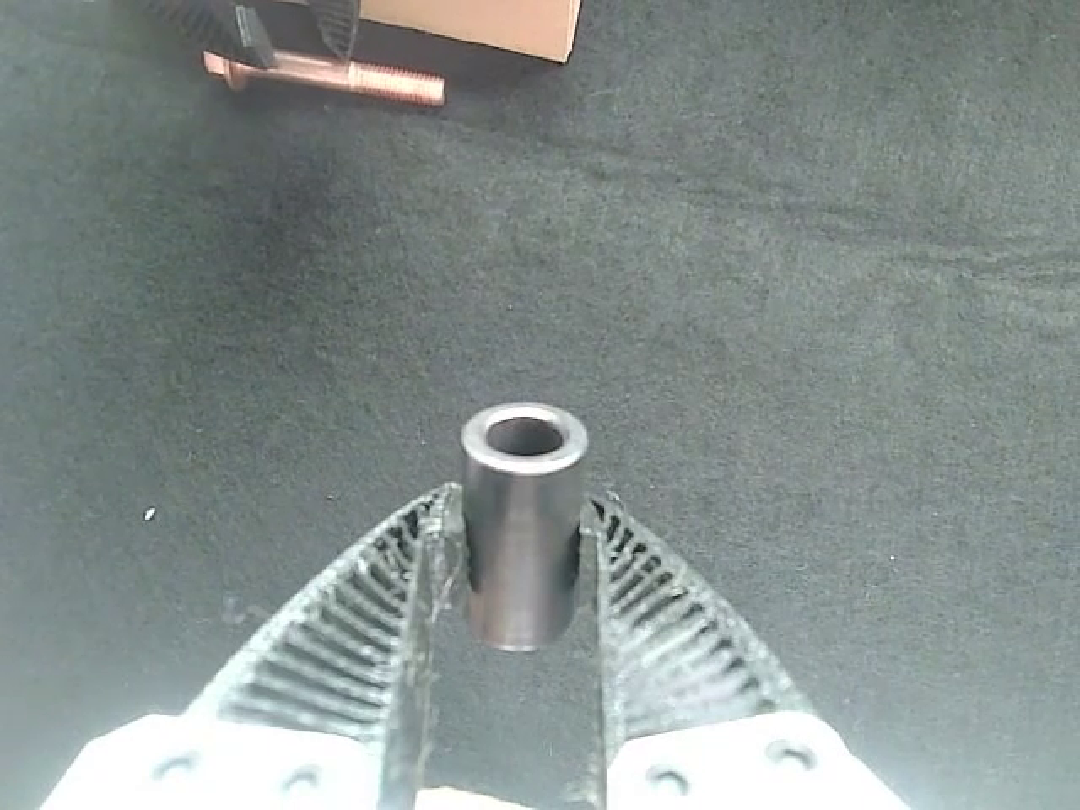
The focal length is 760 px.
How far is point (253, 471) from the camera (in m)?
0.248
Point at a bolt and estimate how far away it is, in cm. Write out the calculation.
Location: (323, 80)
Endpoints: (207, 66), (444, 85)
Span in the image = sqrt((444 - 207)**2 + (85 - 66)**2) = 238 px
Actual span ~ 8.0 cm
Distance from the camera = focal length * actual span / span in the image = 760 * 8.0 / 238 = 25.5 cm
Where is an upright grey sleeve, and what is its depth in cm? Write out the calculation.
Location: (525, 515)
Endpoints: (524, 404), (524, 650)
Span in the image = 650 - 404 = 246 px
Actual span ~ 4.1 cm
Distance from the camera = focal length * actual span / span in the image = 760 * 4.1 / 246 = 12.7 cm
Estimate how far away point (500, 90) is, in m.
0.262
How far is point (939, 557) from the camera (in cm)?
24.6
